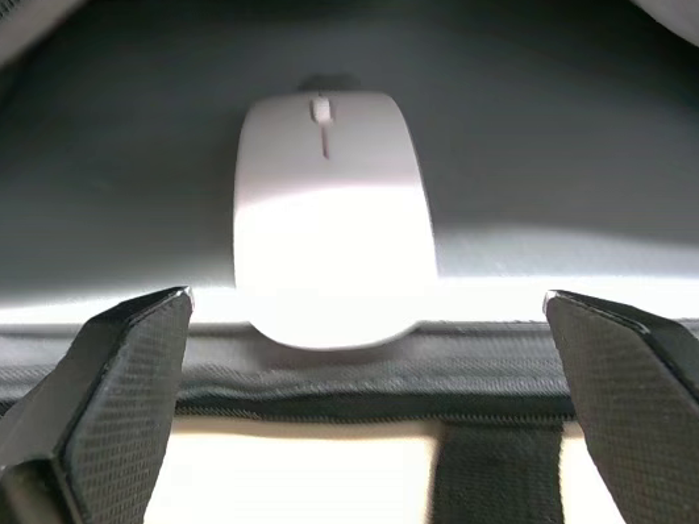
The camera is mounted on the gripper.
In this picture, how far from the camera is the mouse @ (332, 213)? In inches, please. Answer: 5.3 in
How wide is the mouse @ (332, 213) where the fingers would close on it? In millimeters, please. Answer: 51 mm
